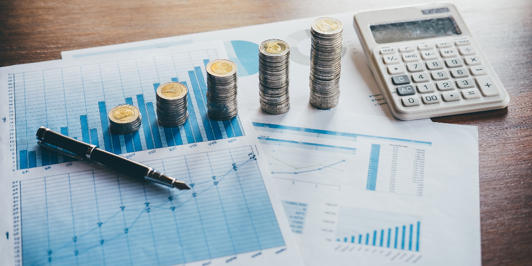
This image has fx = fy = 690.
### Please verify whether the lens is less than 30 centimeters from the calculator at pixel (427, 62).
No.

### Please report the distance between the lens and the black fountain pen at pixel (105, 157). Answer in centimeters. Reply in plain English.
About 53.0 centimeters.

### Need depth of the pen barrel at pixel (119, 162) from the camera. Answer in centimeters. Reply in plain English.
It's 52.5 centimeters away.

